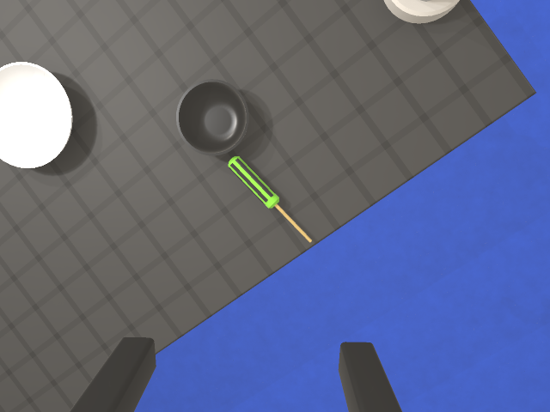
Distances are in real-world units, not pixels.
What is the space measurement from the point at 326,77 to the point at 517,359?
4.929 ft

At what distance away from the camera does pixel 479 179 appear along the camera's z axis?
1259 mm

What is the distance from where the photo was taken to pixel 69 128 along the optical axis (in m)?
0.401

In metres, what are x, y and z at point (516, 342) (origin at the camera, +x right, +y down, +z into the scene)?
(0.954, 0.539, 1.305)

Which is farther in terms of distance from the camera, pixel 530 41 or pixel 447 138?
pixel 530 41

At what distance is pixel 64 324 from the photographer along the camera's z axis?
46.2cm

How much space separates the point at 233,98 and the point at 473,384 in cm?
154.0

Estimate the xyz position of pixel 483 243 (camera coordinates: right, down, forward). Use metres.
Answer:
(0.810, 0.145, 1.281)

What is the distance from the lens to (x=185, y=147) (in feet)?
1.357

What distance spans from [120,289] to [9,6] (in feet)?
1.291

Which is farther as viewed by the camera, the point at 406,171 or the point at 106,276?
the point at 106,276

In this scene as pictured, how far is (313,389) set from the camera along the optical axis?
1.430 metres

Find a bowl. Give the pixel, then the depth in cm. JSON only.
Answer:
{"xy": [212, 117], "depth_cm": 40.1}

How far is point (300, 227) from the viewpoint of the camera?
1.333 feet

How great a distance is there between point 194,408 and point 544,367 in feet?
4.841

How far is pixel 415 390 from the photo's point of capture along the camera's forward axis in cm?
137.5

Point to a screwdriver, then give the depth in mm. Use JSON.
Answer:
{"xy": [259, 187], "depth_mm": 388}

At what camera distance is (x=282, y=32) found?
0.385 meters

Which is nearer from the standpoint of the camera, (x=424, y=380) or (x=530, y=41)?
(x=530, y=41)
